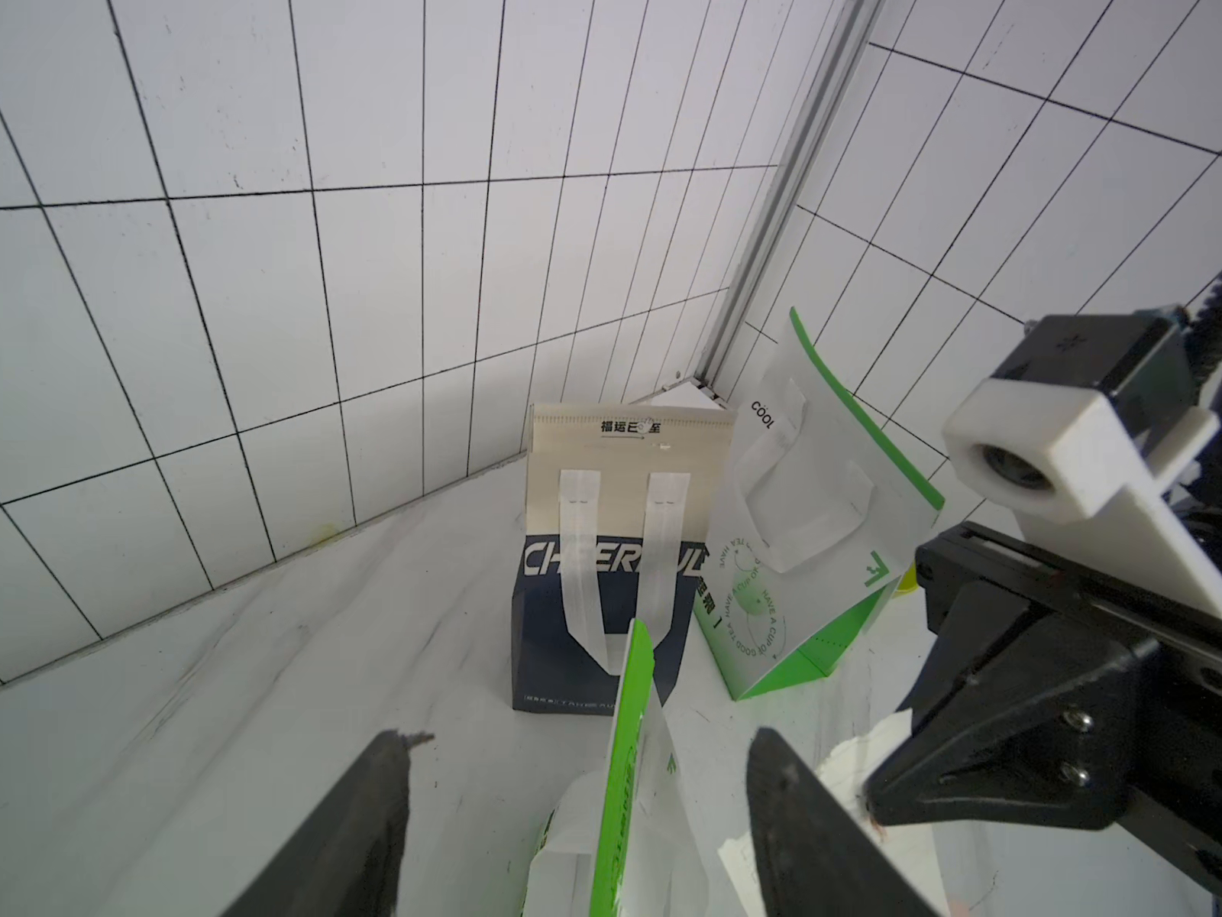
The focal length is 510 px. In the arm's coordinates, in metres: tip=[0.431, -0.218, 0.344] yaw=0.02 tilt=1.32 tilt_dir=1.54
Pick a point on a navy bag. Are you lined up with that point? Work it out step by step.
Navy bag: at (594, 666)
Spot straight below the gripper: below the image
Gap right in the image ≈ 0.069 m
Gap up in the image ≈ 0.148 m
Image right, in the arm's axes = (cos(yaw), sin(yaw)) = (cos(0.02), sin(0.02)) = (1.000, 0.020)
Image up, in the arm's axes = (-sin(yaw), cos(yaw)) = (-0.020, 1.000)
Move = gap right × image right + gap up × image up = 0.069 × (1.000, 0.020) + 0.148 × (-0.020, 1.000) = (0.066, 0.149) m
Goal = tip + move = (0.431, -0.218) + (0.066, 0.149) = (0.497, -0.069) m
Distance to move = √(0.066² + 0.149²) = 0.163 m
Lined up (within 0.02 m)? 0.163 ≥ 0.02, so no
